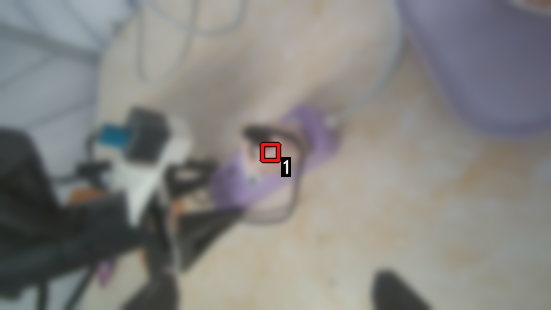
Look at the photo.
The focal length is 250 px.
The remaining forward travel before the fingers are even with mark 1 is 10 cm.
